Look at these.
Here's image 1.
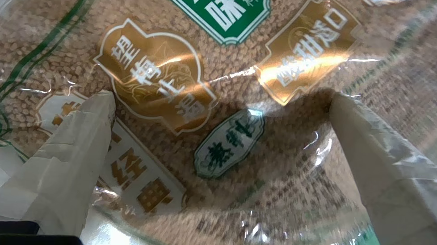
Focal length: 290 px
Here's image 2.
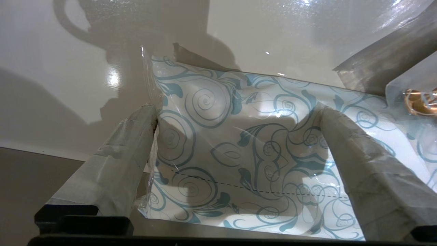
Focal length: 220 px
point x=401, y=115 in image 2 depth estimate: 16 centimetres
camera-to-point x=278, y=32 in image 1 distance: 13 centimetres
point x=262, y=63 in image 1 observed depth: 13 centimetres
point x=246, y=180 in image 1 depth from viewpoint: 14 centimetres
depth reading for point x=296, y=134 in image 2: 16 centimetres
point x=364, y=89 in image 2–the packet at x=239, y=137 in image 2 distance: 10 centimetres
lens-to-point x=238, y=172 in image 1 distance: 14 centimetres
